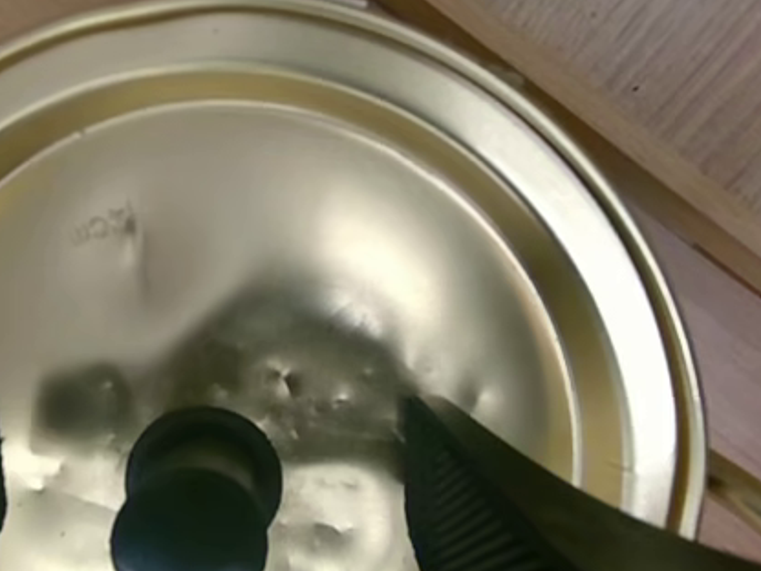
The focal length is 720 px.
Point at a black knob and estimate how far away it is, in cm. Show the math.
Location: (189, 544)
Opposite edges: (129, 497), (266, 529)
Apparent span = sqrt((266 - 129)^2 + (529 - 497)^2) = 141 px
True span ≈ 2.1 cm
Distance from the camera = focal length * true span / apparent span = 720 * 2.1 / 141 = 10.7 cm
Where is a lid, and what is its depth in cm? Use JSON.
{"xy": [271, 209], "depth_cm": 12.7}
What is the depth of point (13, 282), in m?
0.132
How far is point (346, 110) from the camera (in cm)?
12.5
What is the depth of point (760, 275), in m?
0.181
